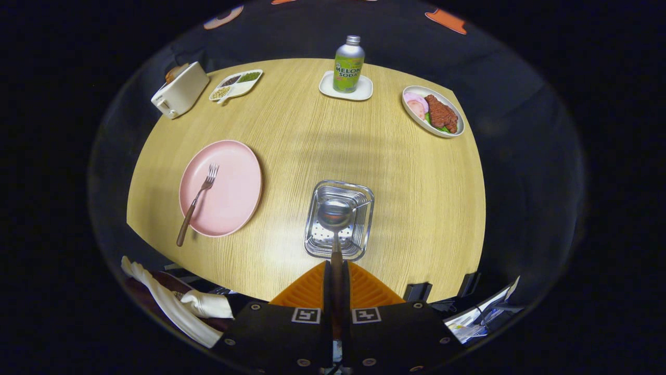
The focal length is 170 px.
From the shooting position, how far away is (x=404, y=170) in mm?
314

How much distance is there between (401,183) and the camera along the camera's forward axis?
30.8 cm

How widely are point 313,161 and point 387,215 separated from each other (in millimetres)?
174

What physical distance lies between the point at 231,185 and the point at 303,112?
22.9 centimetres

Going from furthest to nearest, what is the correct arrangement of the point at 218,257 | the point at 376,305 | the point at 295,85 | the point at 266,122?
the point at 295,85 > the point at 266,122 > the point at 218,257 > the point at 376,305

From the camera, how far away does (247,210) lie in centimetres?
26.7

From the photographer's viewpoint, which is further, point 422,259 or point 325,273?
point 422,259

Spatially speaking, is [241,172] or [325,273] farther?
[241,172]

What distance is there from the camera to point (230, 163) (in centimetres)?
28.4

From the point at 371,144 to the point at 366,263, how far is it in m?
0.257

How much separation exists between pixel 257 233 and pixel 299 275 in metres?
0.111

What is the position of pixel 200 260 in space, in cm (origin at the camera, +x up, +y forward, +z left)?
(-15.7, 23.9, 28.3)

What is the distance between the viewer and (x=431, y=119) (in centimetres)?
32.9

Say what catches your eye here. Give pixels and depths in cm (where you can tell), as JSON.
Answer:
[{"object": "fork", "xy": [189, 213]}, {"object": "metal cutlery holder", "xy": [364, 196]}, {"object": "divided snack tray", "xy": [236, 85], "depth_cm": 31.7}, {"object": "spoon", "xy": [335, 219]}, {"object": "green soda bottle", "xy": [348, 64]}, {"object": "pink plate", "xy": [234, 192], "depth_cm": 27.5}]

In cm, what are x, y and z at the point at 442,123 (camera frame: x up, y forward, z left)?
(19.9, 32.2, -25.5)

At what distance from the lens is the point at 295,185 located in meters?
0.293

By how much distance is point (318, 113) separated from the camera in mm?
329

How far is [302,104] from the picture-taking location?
33.2 cm
